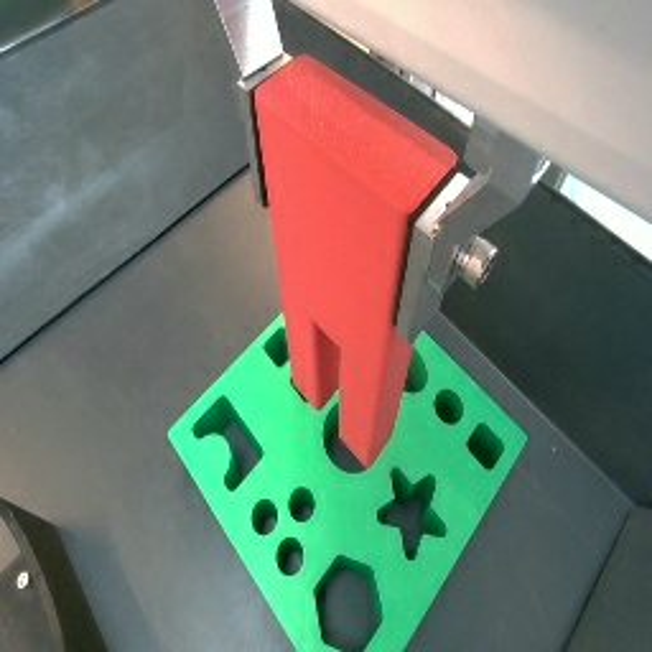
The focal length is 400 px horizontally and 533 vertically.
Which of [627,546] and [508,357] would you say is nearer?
[627,546]

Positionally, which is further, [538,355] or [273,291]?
[273,291]

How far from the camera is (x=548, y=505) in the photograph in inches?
14.81

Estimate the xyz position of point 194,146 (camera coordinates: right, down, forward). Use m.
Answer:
(-0.168, -0.183, 0.538)

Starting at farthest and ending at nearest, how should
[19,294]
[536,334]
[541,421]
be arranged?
[19,294], [541,421], [536,334]

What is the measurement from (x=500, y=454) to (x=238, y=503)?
0.762 ft

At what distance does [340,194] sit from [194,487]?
0.336 metres

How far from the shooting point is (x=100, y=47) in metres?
0.456

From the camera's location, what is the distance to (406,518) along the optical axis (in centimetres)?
37.1

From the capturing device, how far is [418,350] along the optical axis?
38.9cm

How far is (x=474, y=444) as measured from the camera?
1.247 feet

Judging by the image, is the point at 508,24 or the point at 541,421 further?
the point at 541,421

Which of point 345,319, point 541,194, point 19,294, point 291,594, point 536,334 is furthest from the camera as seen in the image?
point 19,294

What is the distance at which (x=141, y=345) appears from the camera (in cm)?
45.6

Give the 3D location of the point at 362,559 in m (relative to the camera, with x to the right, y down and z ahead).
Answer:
(0.035, 0.139, 0.314)

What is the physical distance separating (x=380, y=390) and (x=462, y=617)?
26.1cm

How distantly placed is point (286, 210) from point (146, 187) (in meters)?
0.434

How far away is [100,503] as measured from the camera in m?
0.384

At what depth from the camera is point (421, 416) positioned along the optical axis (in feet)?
1.189

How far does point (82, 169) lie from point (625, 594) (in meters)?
0.626

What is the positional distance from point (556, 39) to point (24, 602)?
18.11 inches

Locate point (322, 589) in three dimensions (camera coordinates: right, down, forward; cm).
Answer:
(0.3, 16.8, 33.5)

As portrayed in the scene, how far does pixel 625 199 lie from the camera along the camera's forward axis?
0.064m
